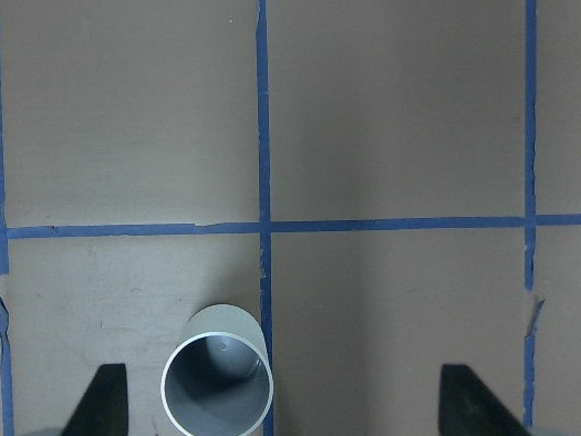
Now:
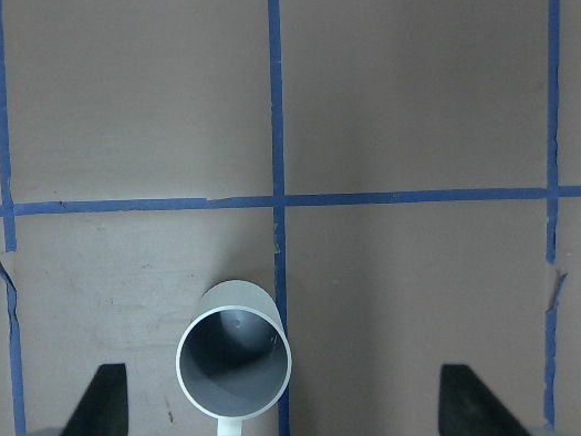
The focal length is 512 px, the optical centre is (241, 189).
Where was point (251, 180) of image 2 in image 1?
[239, 207]
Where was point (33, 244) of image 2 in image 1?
[26, 267]
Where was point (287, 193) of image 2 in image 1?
[273, 219]
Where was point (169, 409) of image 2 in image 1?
[156, 431]
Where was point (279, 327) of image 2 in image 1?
[263, 352]
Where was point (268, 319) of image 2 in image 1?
[251, 345]
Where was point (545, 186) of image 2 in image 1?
[523, 215]
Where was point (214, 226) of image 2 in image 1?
[202, 251]
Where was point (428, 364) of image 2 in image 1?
[410, 389]
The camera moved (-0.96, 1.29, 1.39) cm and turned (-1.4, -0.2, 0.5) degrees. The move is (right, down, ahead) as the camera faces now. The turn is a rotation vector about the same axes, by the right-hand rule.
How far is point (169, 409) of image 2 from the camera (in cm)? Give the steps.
Same point in image 1: (156, 431)
Lens distortion: small
With the camera's turn undone = (156, 431) rotated by (1.4, 0.2, -0.5) degrees = (161, 416)
Parallax in x = 161 - 169 = -8 px, too small to triangulate
Depth ≈ 46.6 cm
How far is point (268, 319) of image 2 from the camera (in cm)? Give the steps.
Same point in image 1: (251, 345)
Lens distortion: small
With the camera's turn undone = (251, 345) rotated by (1.4, 0.2, -0.5) degrees = (254, 331)
Parallax in x = 254 - 268 = -14 px
Pixels from centre = 254 - 241 = 13 px
Depth = (focal length * move right - pixels from centre * move ahead) / parallax = (512 * (-0.96) - 13 * 1.39) / (-14) = (-491.52 - 18.07) / (-14) = -509.59 / (-14) = 36.4 cm
